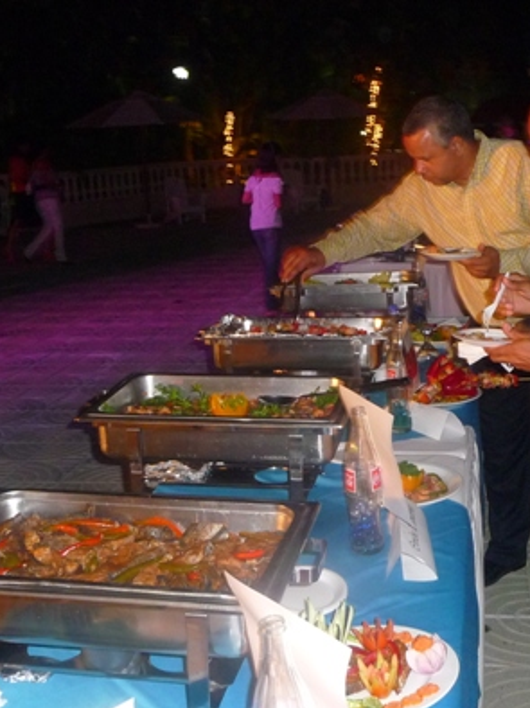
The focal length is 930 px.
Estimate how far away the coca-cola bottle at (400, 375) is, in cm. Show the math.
Opposite edges: (401, 318), (404, 433)
Physical size ~ 31.6 cm
Size in pixels = sqrt((404 - 401)**2 + (433 - 318)**2) = 115 px
Distance = focal length * physical size / size in pixels = 930 * 31.6 / 115 = 255.5 cm
